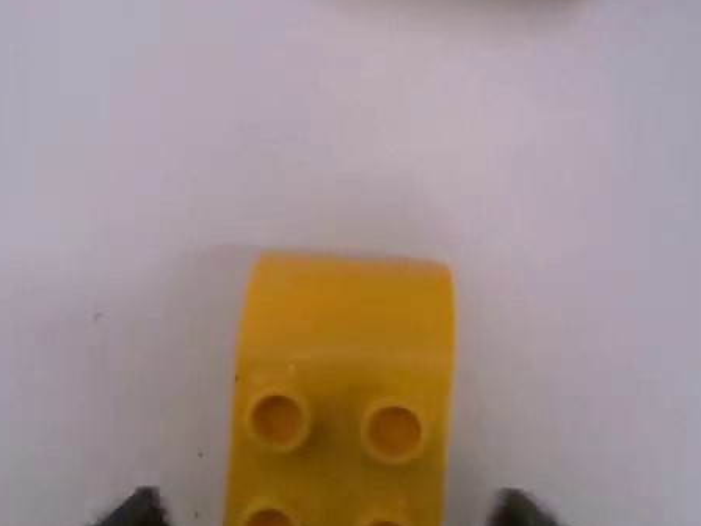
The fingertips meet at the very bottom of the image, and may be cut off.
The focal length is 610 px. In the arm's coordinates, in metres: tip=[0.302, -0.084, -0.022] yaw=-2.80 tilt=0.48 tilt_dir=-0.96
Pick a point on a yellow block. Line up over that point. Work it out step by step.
Yellow block: pixel (344, 369)
Where the gripper would land: (327, 523)
Error right in the picture ≈ 0.005 m
Error up in the picture ≈ 0.025 m
Picture right, in the arm's axes = (cos(yaw), sin(yaw)) = (cos(-2.80), sin(-2.80)) = (-0.942, -0.335)
Picture up, in the arm's axes = (-sin(yaw), cos(yaw)) = (0.335, -0.942)
Move = error right × picture right + error up × picture up = 0.005 × (-0.942, -0.335) + 0.025 × (0.335, -0.942) = (0.004, -0.025) m
New position = tip + move = (0.302, -0.084) + (0.004, -0.025) = (0.306, -0.109) m
Distance to move = √(0.004² + (-0.025)²) = 0.025 m
Lined up before the move (within 0.02 m)? 0.025 ≥ 0.02, so no
